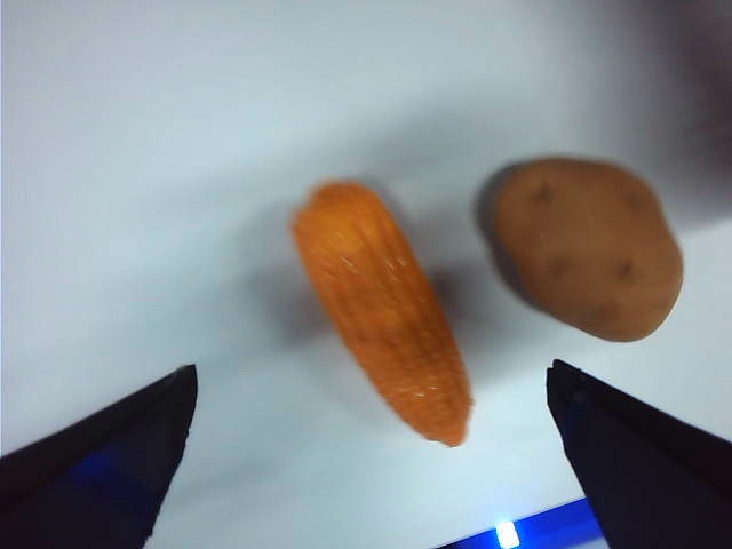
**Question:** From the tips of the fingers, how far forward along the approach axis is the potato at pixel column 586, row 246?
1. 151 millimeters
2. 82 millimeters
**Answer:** 2

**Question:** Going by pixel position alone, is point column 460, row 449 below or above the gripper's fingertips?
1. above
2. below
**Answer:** 2

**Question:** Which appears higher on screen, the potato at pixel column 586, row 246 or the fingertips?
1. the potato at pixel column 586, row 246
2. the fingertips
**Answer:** 1

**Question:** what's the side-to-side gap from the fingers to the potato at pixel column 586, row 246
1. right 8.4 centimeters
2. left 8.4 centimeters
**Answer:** 1

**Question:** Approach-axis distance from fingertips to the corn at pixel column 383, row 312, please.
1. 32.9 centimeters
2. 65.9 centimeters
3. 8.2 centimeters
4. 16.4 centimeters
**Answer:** 3

